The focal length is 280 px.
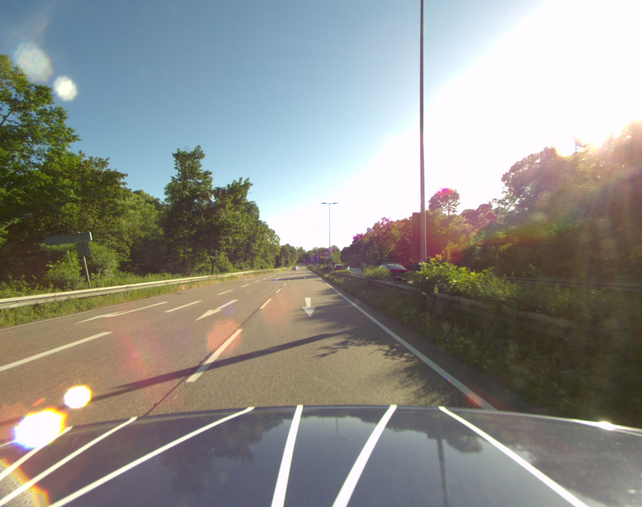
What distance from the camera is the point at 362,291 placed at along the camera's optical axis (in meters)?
13.5

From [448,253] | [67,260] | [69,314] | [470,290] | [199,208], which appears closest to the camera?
[470,290]

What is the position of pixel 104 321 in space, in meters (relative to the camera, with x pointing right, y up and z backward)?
(-7.26, -2.27, -8.60)

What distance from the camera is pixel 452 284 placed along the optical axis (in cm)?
676

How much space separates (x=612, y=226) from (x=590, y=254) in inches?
116

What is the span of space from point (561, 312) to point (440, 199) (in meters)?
61.6

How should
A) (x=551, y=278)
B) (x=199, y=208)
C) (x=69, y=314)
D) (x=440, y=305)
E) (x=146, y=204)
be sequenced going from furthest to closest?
(x=146, y=204) > (x=199, y=208) > (x=551, y=278) > (x=69, y=314) > (x=440, y=305)

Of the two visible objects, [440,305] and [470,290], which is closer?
[470,290]

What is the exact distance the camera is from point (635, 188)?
44.2ft

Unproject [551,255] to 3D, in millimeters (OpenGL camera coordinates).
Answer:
(17319, -249, -22401)

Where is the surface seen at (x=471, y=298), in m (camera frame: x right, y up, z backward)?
(3.13, -0.96, -6.05)

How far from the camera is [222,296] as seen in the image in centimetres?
1526

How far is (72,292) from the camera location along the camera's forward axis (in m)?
10.9

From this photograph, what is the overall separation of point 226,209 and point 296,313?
65.2 ft

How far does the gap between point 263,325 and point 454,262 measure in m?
28.8

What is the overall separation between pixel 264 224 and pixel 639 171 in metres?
54.2

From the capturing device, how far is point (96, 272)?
15.0 m

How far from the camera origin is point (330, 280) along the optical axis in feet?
83.1

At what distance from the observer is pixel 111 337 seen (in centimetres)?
652

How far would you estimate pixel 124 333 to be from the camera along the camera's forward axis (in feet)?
22.6

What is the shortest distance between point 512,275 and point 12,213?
115ft

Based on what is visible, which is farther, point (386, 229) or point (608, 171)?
point (386, 229)

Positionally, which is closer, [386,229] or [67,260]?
[67,260]
